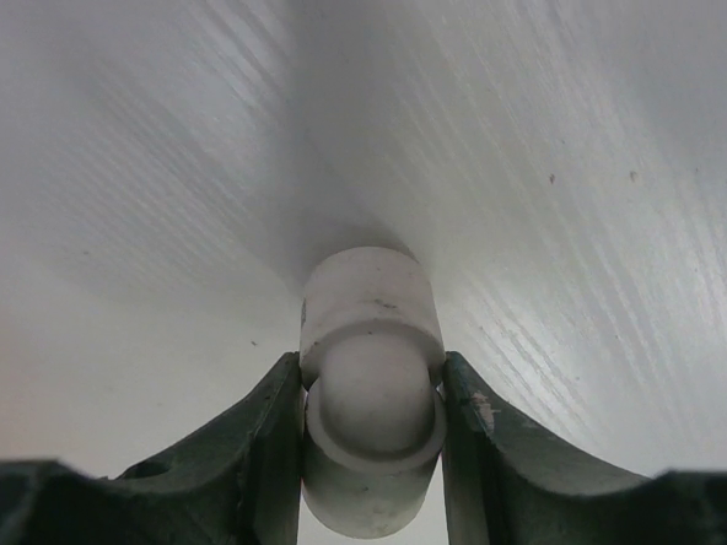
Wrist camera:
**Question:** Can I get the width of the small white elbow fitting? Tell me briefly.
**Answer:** Somewhere near 2.9 centimeters.

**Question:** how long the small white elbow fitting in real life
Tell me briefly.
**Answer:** close to 7.2 centimeters

